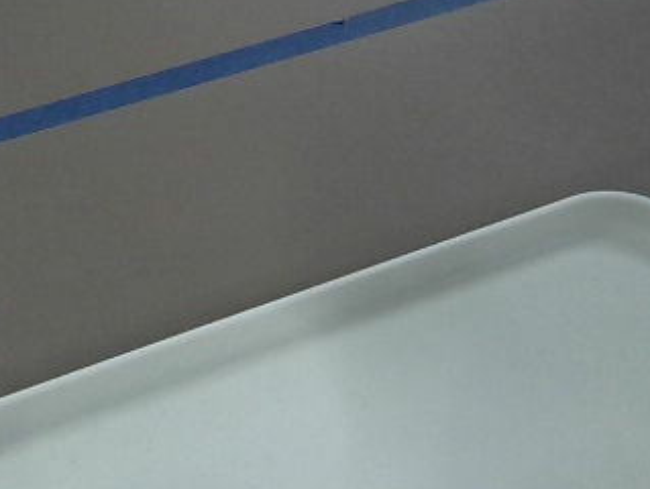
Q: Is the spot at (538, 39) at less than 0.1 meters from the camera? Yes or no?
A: No
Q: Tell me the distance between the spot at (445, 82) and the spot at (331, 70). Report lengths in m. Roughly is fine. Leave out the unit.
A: 0.04
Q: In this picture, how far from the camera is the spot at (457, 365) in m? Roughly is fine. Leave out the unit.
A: 0.30
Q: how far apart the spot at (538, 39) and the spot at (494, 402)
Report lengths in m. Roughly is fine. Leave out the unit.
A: 0.14
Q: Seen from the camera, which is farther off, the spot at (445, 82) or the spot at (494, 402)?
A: spot at (445, 82)
